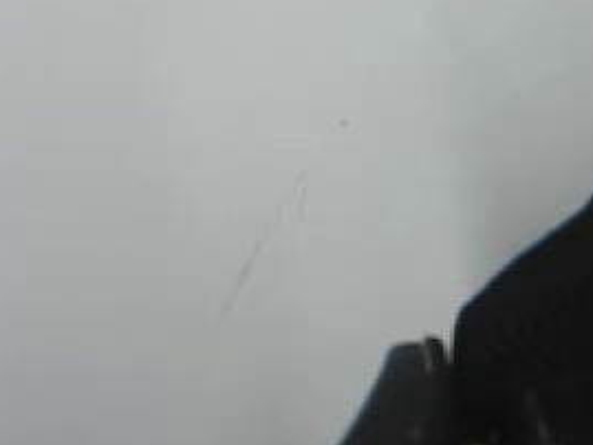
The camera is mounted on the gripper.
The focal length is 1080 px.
- depth reading for point x=186, y=190: 33.0 centimeters
- viewer distance to point x=386, y=221: 32.6 centimeters
- depth to point x=505, y=170: 34.2 centimeters
- point x=450, y=131 distance to camera: 35.0 centimeters
- lens-to-point x=168, y=243 distance: 32.0 centimeters
- point x=144, y=214 camera depth: 32.5 centimeters
- point x=523, y=115 depth: 35.6 centimeters
